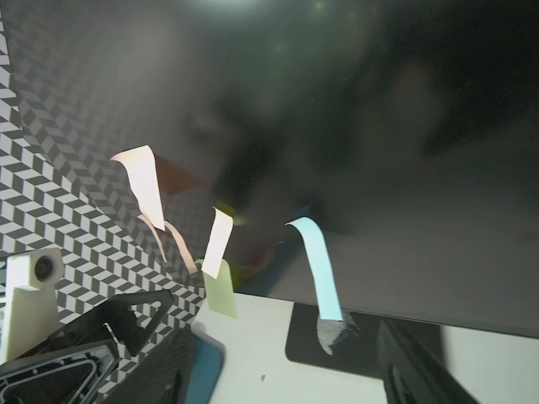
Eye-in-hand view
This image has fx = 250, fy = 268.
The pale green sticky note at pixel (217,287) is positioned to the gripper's left.
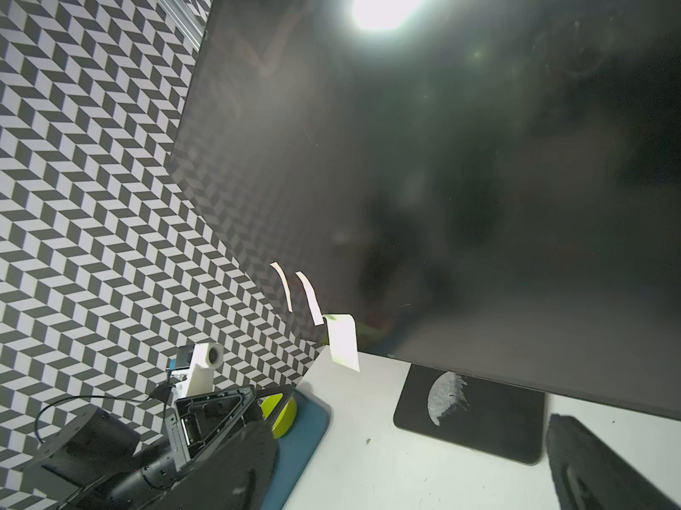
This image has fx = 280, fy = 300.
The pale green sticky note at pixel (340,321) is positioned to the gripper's left.
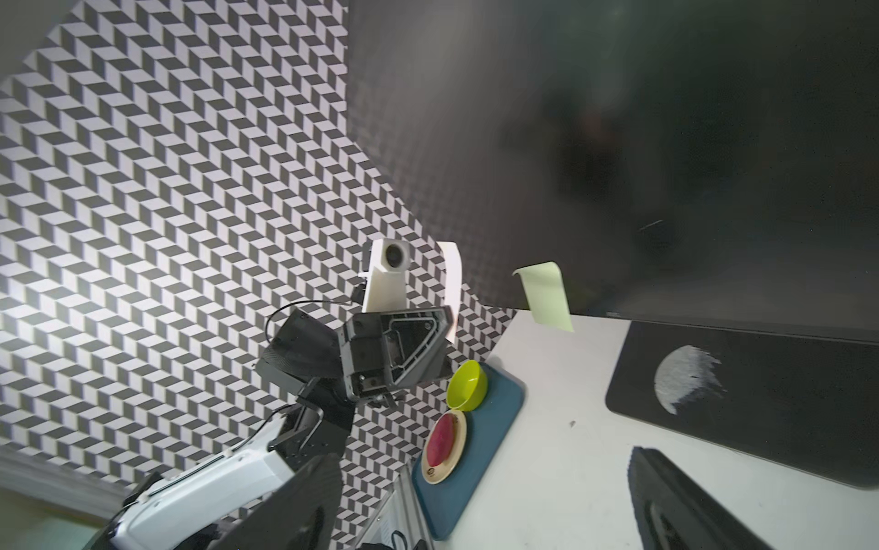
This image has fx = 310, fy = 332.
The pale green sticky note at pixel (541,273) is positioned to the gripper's right.
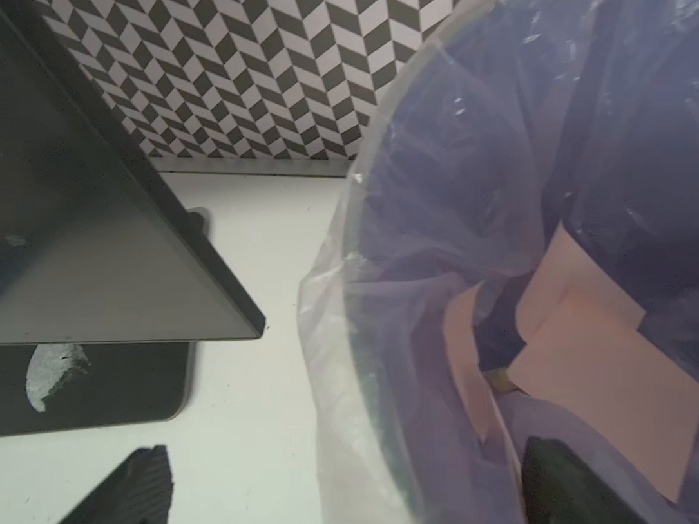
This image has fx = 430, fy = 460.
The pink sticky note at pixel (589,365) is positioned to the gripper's right.
